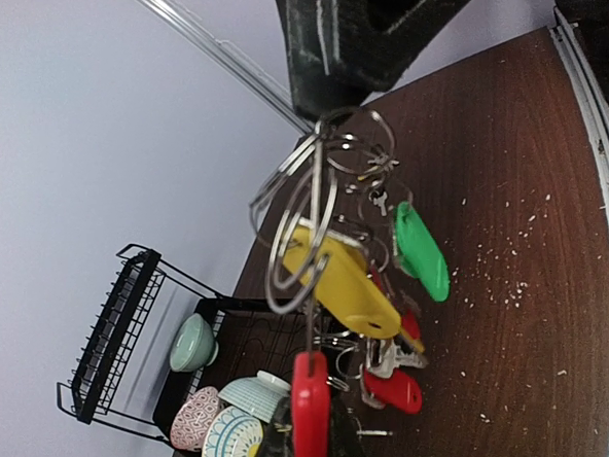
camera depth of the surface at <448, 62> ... 62.5cm.
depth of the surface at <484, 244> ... 36.6cm.
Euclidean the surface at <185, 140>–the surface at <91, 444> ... 68.5cm.
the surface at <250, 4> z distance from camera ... 69.5cm.
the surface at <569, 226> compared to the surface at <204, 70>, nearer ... The surface at <569, 226>.
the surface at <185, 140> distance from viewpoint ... 75.2cm.
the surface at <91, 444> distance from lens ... 49.3cm.
